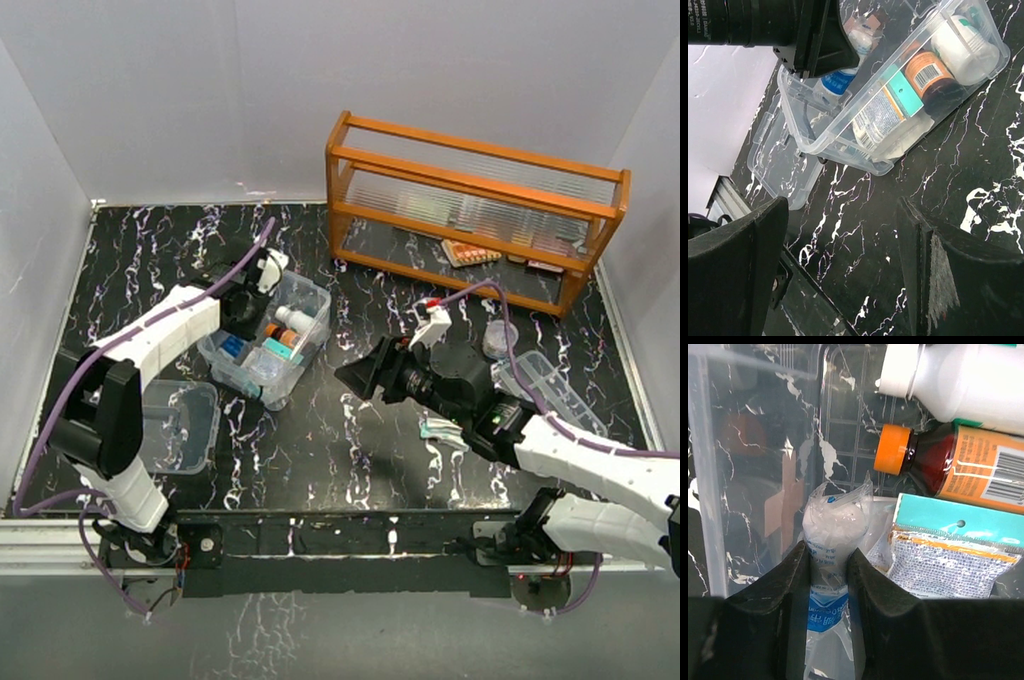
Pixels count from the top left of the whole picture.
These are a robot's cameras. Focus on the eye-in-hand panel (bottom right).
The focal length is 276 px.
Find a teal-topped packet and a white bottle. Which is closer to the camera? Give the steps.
Teal-topped packet: at (957, 547), depth: about 16.4 cm
White bottle: at (978, 379), depth: about 12.9 cm
Depths: 12.9 < 16.4
Closer: white bottle
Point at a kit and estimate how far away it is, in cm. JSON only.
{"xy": [697, 470], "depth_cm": 8.8}
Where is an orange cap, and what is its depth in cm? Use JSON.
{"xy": [892, 449], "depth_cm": 15.7}
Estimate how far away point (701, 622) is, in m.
0.032
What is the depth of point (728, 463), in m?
0.222
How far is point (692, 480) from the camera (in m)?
0.235
